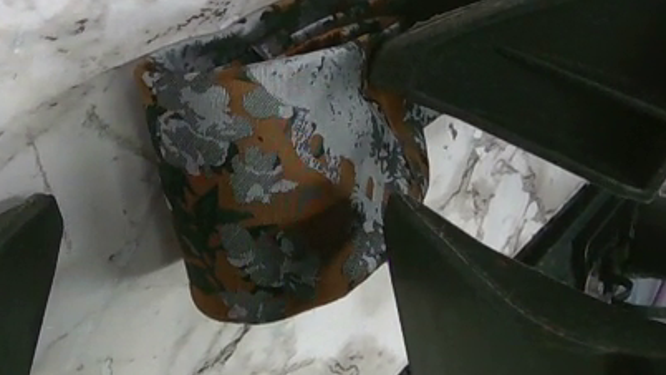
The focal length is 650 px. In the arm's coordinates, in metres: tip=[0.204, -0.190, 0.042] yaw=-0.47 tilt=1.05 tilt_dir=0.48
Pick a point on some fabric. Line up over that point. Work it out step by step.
Fabric: pixel (284, 156)
Spot straight below the gripper: (221, 209)
Error right in the image ≈ 0.003 m
Error up in the image ≈ 0.013 m
Image right, in the arm's axes = (cos(yaw), sin(yaw)) = (cos(-0.47), sin(-0.47)) = (0.892, -0.453)
Image up, in the arm's axes = (-sin(yaw), cos(yaw)) = (0.453, 0.892)
Move = error right × image right + error up × image up = 0.003 × (0.892, -0.453) + 0.013 × (0.453, 0.892) = (0.009, 0.010) m
Goal = tip + move = (0.204, -0.190) + (0.009, 0.010) = (0.213, -0.180) m
Length of the move = √(0.009² + 0.010²) = 0.013 m
Lined up to begin with (within 0.02 m)? 0.013 < 0.02, so yes
